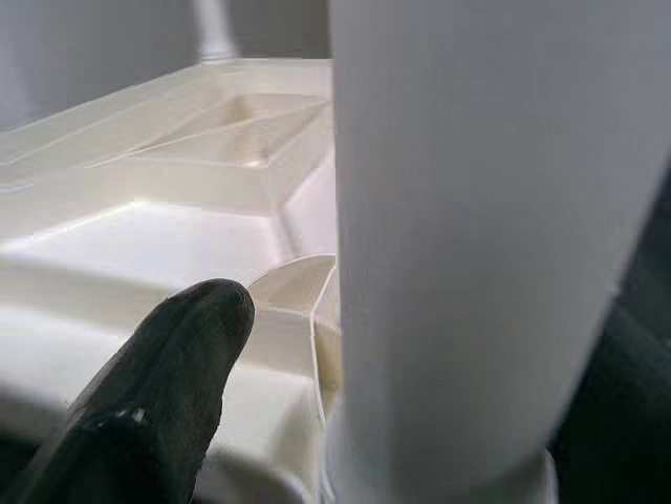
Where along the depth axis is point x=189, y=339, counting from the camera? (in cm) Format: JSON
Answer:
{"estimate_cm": 6.9}
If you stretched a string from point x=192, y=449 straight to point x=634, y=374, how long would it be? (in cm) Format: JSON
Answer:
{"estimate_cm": 6.7}
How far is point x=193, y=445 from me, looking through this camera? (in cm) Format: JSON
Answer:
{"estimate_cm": 6.9}
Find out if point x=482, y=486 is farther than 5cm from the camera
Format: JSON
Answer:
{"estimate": true}
